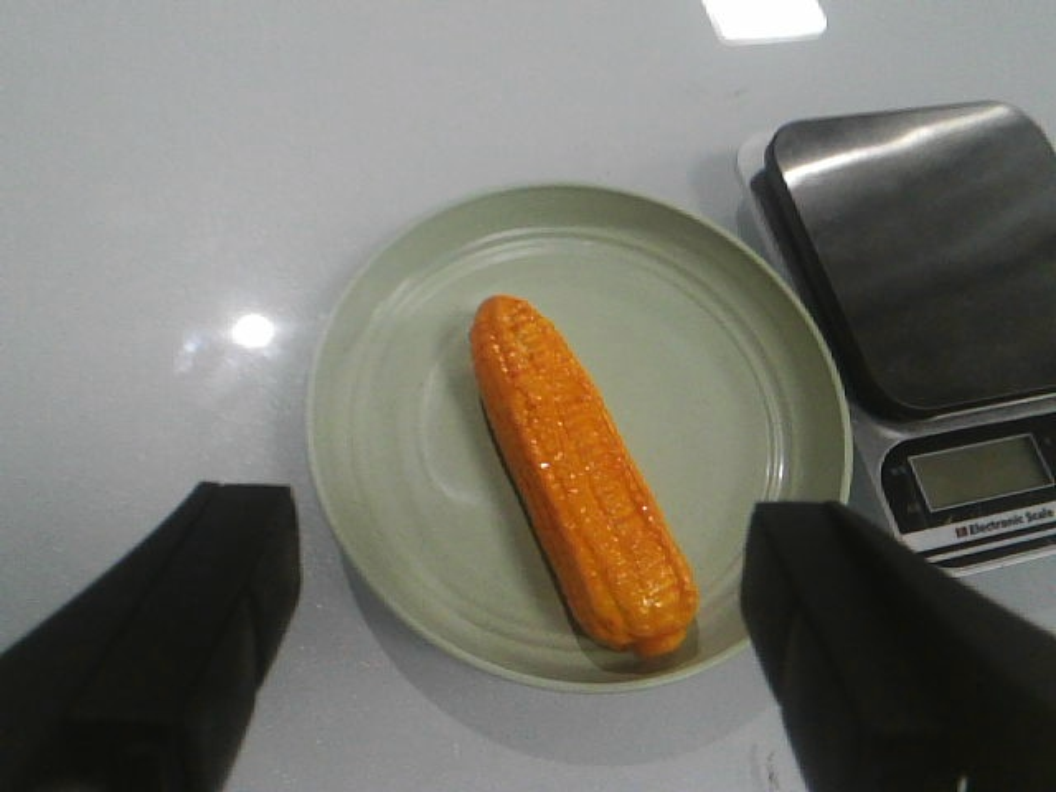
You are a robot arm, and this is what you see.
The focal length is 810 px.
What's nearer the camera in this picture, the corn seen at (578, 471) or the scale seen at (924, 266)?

Looks like the corn.

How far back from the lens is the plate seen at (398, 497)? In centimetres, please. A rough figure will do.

29 cm, roughly.

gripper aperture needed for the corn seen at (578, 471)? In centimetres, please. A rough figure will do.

It's about 4 cm across.

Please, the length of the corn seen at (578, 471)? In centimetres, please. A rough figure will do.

That's around 14 cm.

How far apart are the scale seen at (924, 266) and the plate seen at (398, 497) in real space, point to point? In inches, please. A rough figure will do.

Roughly 9 in.

